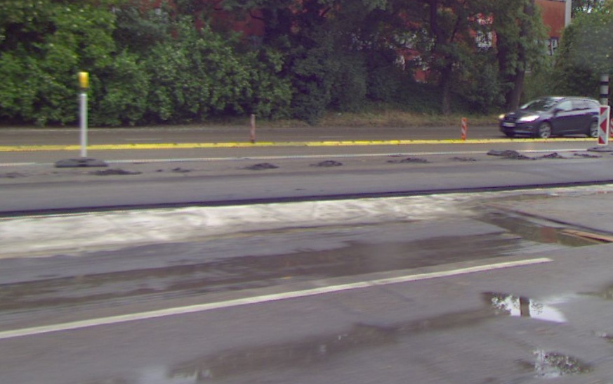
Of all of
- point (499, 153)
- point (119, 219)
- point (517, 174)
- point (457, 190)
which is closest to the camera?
point (119, 219)

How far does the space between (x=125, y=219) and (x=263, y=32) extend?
1959cm

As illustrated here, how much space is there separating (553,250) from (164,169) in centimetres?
3788

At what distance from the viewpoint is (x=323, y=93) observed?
2636 cm

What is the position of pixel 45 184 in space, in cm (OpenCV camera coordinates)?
(-347, -11, 939)

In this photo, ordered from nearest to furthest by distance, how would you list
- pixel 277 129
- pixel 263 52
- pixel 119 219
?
pixel 119 219 → pixel 277 129 → pixel 263 52

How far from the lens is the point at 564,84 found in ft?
115

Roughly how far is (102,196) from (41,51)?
15044mm

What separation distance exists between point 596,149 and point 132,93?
46.8 ft

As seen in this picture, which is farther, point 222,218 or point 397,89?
point 397,89

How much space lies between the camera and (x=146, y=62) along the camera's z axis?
22.9 meters

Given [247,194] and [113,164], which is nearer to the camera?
[247,194]

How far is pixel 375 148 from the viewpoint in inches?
639

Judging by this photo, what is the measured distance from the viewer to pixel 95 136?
1759 cm

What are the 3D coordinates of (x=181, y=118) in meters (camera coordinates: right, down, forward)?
(-4.34, -2.46, 24.04)

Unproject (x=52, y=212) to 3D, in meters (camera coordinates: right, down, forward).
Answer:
(-2.88, 0.21, 8.01)

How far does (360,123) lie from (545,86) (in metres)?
13.9

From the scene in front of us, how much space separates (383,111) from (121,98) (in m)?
10.7

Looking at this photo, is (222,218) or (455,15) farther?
(455,15)

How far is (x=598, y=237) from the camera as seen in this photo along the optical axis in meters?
7.54

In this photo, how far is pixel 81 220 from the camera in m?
7.73

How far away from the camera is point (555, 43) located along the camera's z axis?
37817 mm

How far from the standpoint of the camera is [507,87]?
32346 mm
